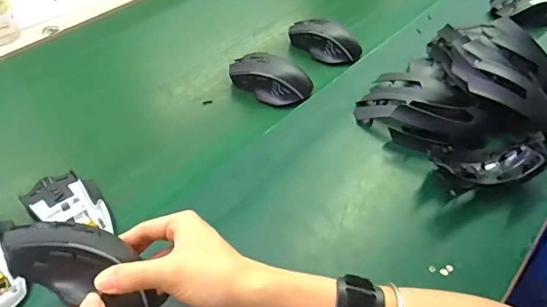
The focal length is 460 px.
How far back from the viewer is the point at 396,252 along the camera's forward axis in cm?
45.8

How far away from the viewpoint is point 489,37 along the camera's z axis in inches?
23.58

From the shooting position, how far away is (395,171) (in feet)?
1.738

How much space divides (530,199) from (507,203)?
0.035 metres

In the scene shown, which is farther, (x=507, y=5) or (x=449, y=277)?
(x=507, y=5)

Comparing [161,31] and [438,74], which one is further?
[161,31]

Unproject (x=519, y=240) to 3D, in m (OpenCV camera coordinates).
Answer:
(0.237, 0.082, 0.462)

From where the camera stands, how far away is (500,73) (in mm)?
549

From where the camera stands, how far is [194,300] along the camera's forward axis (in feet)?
1.104

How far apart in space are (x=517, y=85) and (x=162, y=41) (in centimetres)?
52.5

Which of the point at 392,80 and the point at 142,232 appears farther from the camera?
the point at 392,80

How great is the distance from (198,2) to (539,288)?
64.6 cm

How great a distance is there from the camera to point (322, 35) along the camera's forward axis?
663mm

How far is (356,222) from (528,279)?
0.688 feet

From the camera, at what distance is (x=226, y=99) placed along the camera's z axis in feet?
2.092

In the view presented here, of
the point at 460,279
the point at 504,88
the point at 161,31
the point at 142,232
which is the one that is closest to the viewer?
the point at 142,232

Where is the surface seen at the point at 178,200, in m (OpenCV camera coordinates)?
(-0.104, 0.049, 0.501)

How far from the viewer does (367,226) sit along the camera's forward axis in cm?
47.7

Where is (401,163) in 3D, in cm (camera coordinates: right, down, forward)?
(14.9, 1.0, 54.6)

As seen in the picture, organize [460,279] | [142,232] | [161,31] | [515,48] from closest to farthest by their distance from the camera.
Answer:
[142,232], [460,279], [515,48], [161,31]

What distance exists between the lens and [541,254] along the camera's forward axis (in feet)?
1.669

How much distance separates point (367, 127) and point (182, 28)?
37.5 centimetres

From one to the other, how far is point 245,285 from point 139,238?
0.106 meters
